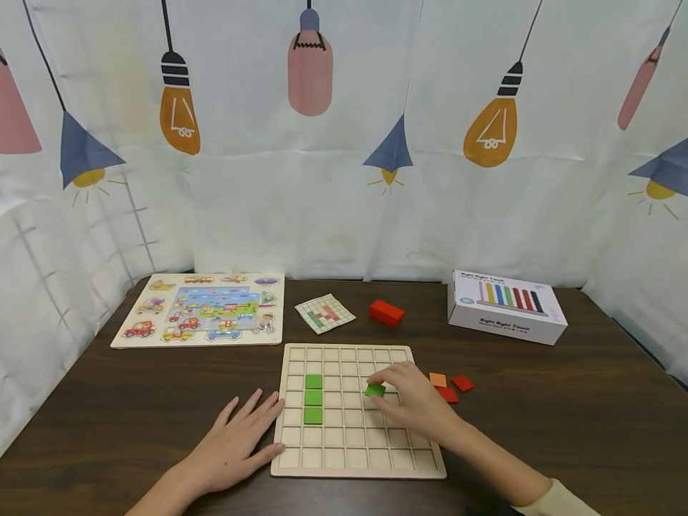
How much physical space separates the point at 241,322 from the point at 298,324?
4.32 inches

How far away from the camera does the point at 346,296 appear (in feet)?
2.408

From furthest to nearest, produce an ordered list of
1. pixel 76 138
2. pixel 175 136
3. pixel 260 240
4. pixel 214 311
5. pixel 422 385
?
pixel 260 240
pixel 214 311
pixel 175 136
pixel 76 138
pixel 422 385

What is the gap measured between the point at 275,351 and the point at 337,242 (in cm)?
28.8

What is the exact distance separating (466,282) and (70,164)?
74.6 centimetres

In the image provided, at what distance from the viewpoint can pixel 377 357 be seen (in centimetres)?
58.2

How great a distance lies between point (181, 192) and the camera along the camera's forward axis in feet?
2.148

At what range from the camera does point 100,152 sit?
0.540 metres

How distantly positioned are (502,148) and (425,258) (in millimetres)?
295

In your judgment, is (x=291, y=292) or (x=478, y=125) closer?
(x=478, y=125)

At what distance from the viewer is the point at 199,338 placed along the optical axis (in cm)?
58.1

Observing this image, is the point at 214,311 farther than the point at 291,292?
No

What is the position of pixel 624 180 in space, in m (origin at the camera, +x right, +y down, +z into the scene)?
(0.531, -0.164, 0.681)

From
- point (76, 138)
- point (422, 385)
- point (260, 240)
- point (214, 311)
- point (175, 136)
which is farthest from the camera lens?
point (260, 240)

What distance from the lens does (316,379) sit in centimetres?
53.5

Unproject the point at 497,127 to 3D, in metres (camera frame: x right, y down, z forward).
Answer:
(0.254, -0.242, 0.579)

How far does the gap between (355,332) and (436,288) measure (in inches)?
9.99

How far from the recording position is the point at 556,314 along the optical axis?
25.08 inches

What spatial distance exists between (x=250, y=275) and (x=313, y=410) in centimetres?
37.6

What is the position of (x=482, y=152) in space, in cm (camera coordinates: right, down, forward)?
(24.0, -20.4, 60.3)

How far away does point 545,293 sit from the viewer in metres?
0.687

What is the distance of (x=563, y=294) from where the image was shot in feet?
2.635

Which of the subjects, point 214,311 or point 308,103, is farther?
point 214,311
